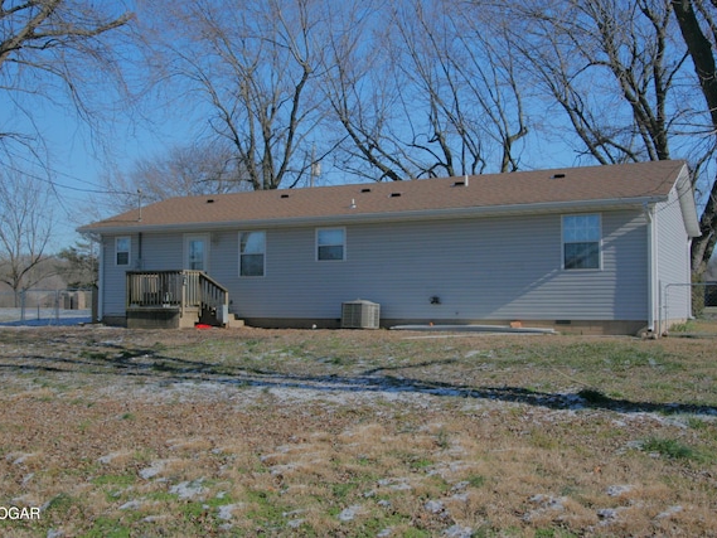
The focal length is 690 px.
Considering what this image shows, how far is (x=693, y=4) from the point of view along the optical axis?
289 inches

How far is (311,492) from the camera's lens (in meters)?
4.66

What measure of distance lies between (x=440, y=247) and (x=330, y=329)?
3.28 metres

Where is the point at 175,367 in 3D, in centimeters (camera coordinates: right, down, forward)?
(-278, 149, 1038)

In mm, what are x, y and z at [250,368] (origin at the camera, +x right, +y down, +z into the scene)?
(-1603, 1472, 10111)

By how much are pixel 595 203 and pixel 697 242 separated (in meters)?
11.1

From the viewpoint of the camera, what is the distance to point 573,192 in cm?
1498

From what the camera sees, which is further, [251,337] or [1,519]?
[251,337]

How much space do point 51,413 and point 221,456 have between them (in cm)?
284

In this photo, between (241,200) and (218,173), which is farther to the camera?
(218,173)

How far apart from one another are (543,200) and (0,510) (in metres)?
12.3

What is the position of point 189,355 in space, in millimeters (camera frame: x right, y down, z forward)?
(-2826, 1455, 11431)

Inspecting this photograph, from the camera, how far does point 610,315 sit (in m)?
14.3

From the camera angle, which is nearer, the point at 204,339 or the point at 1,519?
the point at 1,519

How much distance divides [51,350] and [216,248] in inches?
251

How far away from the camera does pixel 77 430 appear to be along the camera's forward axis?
656 centimetres

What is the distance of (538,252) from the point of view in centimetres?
1489

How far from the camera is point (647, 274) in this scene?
45.5 feet

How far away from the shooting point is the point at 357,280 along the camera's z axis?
54.4ft

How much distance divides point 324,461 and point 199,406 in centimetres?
265

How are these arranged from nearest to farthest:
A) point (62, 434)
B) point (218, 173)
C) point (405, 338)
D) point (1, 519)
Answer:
point (1, 519) → point (62, 434) → point (405, 338) → point (218, 173)

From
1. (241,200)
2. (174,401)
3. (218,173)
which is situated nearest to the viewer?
(174,401)

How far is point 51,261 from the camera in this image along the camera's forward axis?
50.2 metres
